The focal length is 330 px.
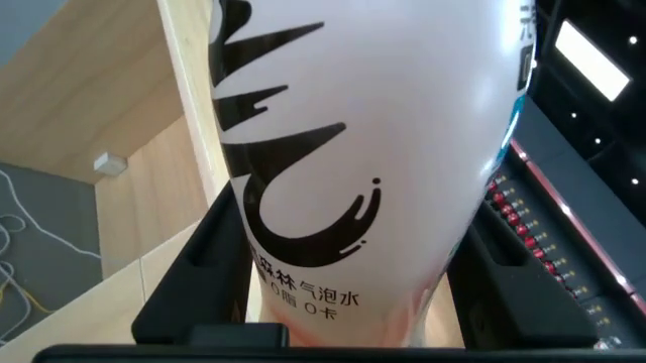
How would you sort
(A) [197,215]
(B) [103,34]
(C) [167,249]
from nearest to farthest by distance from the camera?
(C) [167,249], (B) [103,34], (A) [197,215]

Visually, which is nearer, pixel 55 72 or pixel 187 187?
pixel 55 72

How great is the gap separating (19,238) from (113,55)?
693 mm

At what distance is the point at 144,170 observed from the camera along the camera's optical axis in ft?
4.584

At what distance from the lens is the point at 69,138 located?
117.1 centimetres

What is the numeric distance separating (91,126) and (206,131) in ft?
3.138

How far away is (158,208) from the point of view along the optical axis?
1301 millimetres

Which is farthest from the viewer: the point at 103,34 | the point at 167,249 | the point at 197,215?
the point at 197,215

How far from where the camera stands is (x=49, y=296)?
106.7cm

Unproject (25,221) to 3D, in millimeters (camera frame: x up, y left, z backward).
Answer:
(-140, 1020, -1140)

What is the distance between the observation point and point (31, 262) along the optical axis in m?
1.083

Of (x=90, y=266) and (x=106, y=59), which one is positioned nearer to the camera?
(x=106, y=59)

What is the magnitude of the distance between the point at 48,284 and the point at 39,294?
0.041m

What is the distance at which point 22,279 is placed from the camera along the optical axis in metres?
1.040

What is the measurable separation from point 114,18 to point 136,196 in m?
0.711

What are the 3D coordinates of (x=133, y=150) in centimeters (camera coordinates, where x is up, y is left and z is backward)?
(12.3, 75.3, -133.1)

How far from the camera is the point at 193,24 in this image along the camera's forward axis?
0.662m

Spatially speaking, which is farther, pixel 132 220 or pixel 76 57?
pixel 132 220

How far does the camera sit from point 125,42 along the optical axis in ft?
3.218

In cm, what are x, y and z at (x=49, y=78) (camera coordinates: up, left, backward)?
(31.0, 80.9, -98.4)

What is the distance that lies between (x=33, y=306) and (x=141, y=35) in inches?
35.48

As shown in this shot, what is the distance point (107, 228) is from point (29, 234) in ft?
0.895

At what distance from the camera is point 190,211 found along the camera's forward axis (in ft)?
3.985
